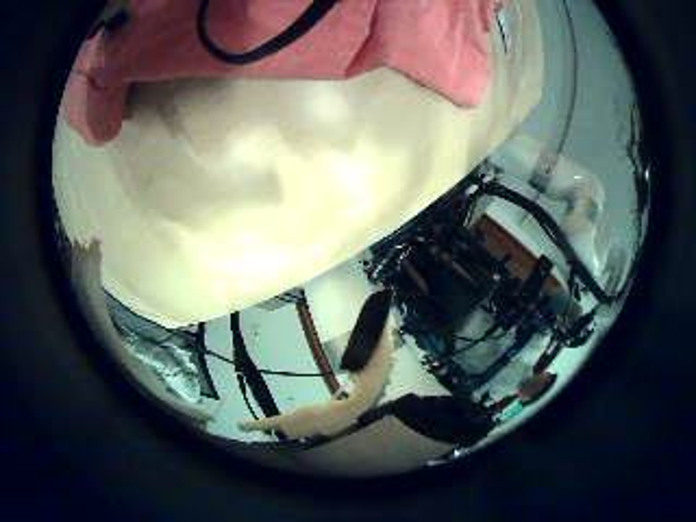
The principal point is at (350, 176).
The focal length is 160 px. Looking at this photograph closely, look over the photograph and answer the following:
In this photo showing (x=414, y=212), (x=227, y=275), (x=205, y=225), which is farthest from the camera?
(x=414, y=212)

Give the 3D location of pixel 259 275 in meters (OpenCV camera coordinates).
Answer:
(-0.093, 0.102, 0.139)

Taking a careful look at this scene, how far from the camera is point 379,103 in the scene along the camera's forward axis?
103 mm

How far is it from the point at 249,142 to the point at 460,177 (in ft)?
0.820

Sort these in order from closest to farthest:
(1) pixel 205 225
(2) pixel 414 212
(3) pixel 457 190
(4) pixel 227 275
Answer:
(1) pixel 205 225
(4) pixel 227 275
(2) pixel 414 212
(3) pixel 457 190

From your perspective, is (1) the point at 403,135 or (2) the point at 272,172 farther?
(1) the point at 403,135

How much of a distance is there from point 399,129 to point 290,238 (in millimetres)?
126

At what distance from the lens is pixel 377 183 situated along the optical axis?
14.1 centimetres

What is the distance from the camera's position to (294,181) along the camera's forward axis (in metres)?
0.106

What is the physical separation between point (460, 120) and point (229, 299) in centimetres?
34.0

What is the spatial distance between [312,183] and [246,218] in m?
0.054

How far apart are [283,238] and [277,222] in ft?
0.063

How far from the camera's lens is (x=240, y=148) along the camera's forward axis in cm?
8.1

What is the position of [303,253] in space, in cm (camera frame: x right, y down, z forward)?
(-4.6, 7.5, 14.8)

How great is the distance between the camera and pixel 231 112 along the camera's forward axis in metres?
0.070

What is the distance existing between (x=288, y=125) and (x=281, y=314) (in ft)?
5.686

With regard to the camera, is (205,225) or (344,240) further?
(344,240)

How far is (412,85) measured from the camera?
106 mm

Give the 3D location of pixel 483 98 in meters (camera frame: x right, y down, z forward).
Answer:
(0.160, -0.093, 0.150)

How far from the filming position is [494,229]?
44.93 inches

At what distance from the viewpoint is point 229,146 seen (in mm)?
77

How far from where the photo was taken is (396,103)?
0.109 metres
